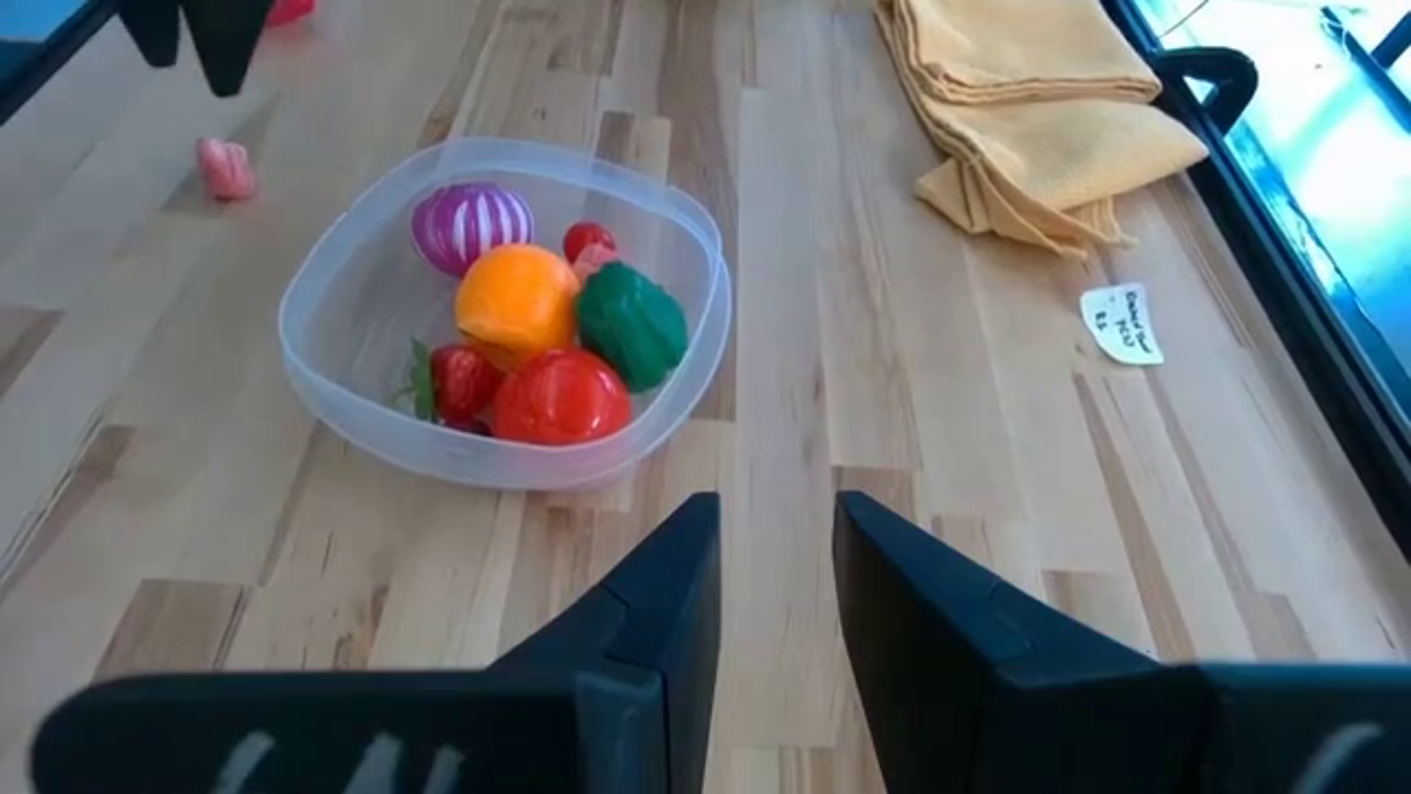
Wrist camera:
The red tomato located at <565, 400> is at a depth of 27.7 cm.
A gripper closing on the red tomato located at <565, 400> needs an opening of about 5.2 cm.
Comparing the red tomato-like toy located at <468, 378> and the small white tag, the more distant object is the small white tag.
